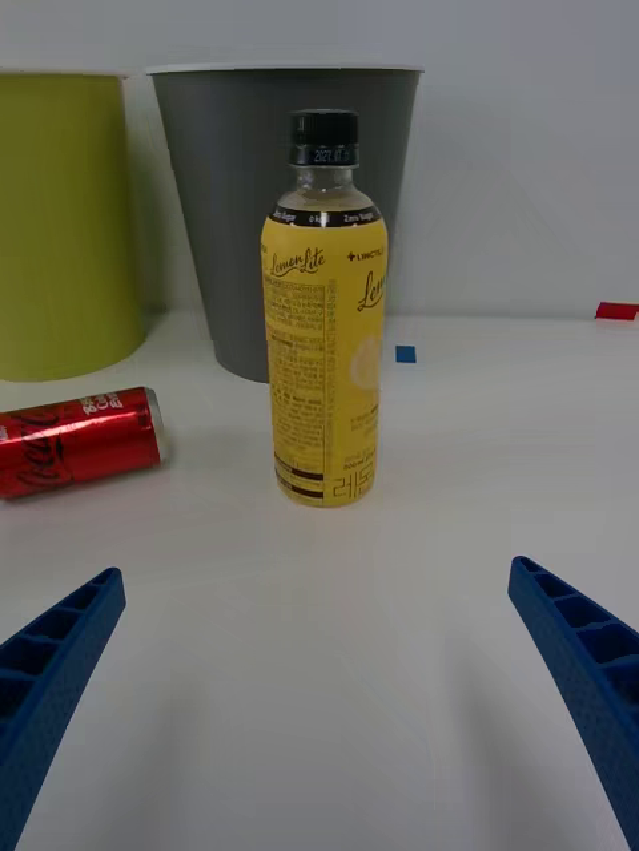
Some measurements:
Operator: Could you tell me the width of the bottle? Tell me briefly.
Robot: For the bottle, the width is 5.9 cm.
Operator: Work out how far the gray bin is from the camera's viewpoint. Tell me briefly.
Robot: Along the camera's viewing axis, the gray bin is 34.0 cm out.
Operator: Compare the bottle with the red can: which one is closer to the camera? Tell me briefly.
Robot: Of the bottle and the red can, the shallower in depth is the bottle.
